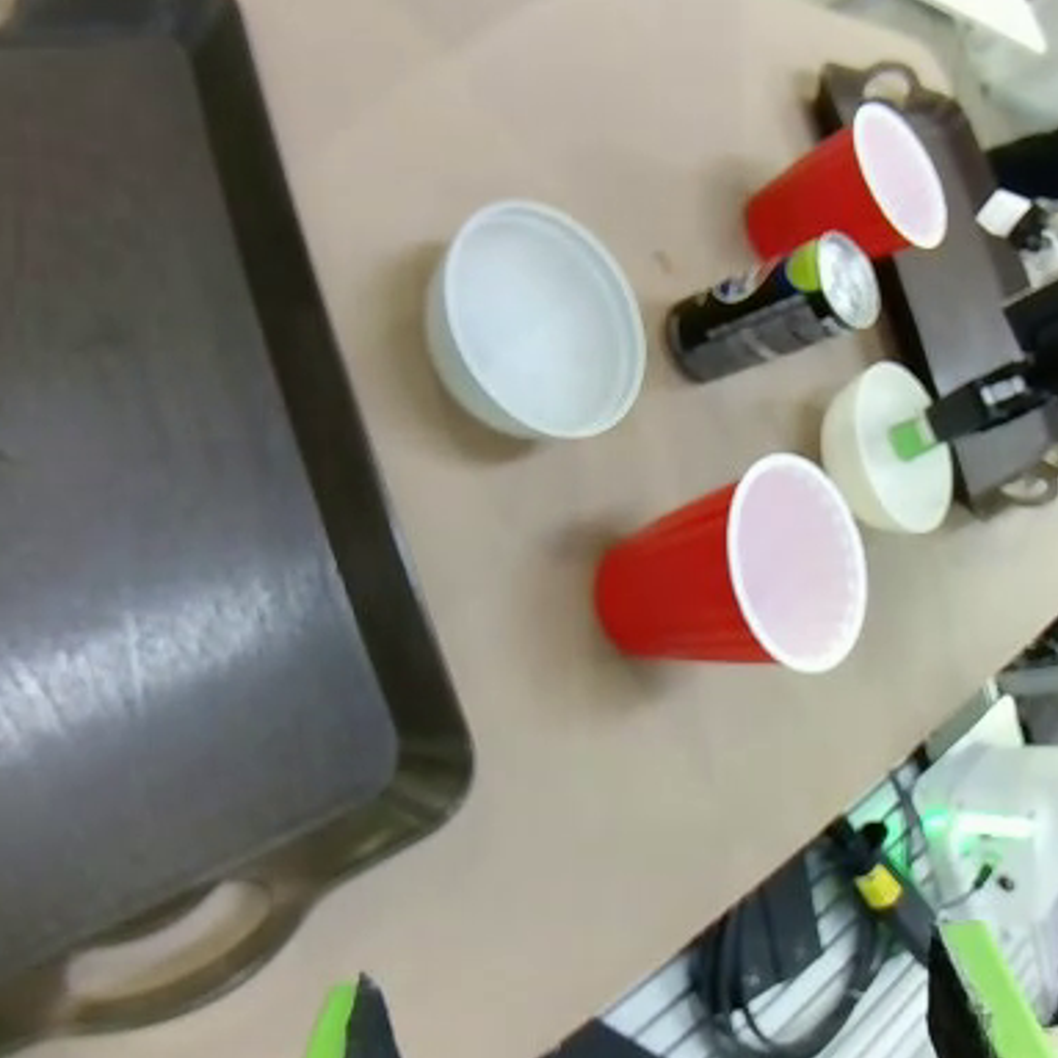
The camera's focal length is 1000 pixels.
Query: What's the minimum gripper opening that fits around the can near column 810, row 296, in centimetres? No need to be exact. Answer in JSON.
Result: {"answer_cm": 5}
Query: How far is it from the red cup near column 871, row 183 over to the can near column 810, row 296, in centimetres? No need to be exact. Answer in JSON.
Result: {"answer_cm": 13}
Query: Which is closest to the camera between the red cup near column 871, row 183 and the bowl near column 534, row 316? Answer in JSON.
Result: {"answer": "bowl"}
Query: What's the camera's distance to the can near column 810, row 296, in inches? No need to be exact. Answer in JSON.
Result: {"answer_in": 19}
